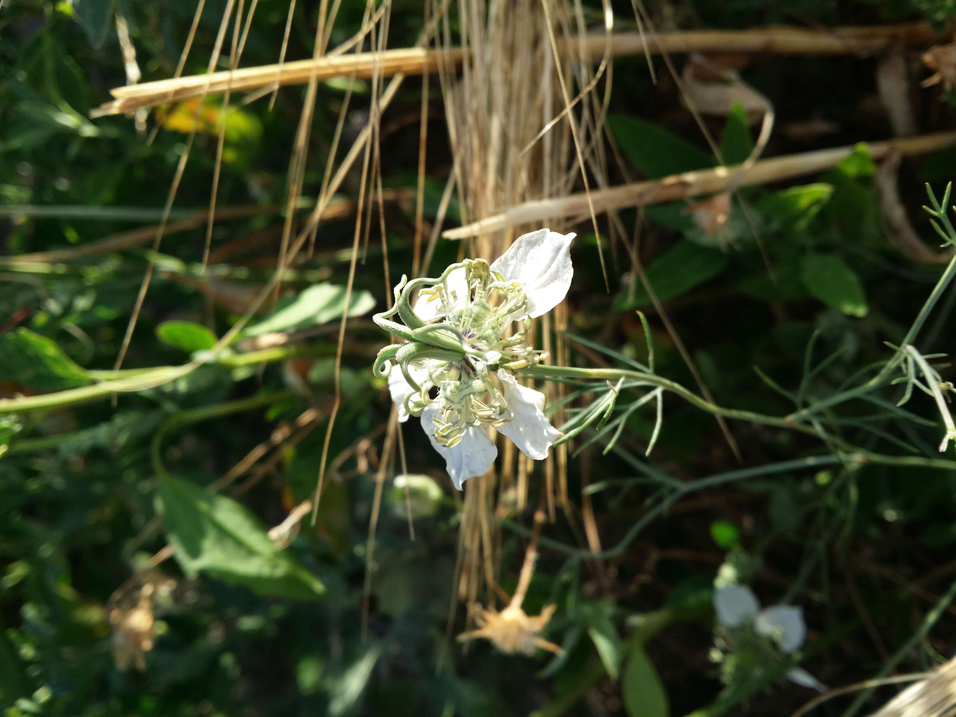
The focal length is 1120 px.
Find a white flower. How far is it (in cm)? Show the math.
Pixel: (476, 352)
Opposite edges: (451, 480), (520, 237)
Size in the image = sqrt((520 - 451)^2 + (480 - 237)^2) = 253 px
Real size: about 3.6 cm
Distance = focal length * real size / size in the image = 1120 * 3.6 / 253 = 15.9 cm
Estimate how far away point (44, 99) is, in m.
0.26
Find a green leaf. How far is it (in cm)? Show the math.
Pixel: (229, 543)
Opposite edges: (159, 495), (316, 599)
Size in the image = sqrt((316 - 159)^2 + (599 - 495)^2) = 188 px
Real size: about 4.0 cm
Distance = focal length * real size / size in the image = 1120 * 4.0 / 188 = 23.8 cm
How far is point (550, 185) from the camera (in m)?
0.22
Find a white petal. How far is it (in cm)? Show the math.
Pixel: (527, 419)
Opposite edges: (503, 369), (543, 459)
Size in the image = sqrt((543 - 503)^2 + (459 - 369)^2) = 98 px
Real size: about 1.4 cm
Distance = focal length * real size / size in the image = 1120 * 1.4 / 98 = 16.0 cm
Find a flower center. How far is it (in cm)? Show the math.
Pixel: (483, 355)
Opposite edges: (454, 444), (487, 263)
Size in the image = sqrt((487 - 454)^2 + (444 - 263)^2) = 184 px
Real size: about 2.6 cm
Distance = focal length * real size / size in the image = 1120 * 2.6 / 184 = 15.8 cm
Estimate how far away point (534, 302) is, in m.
0.16
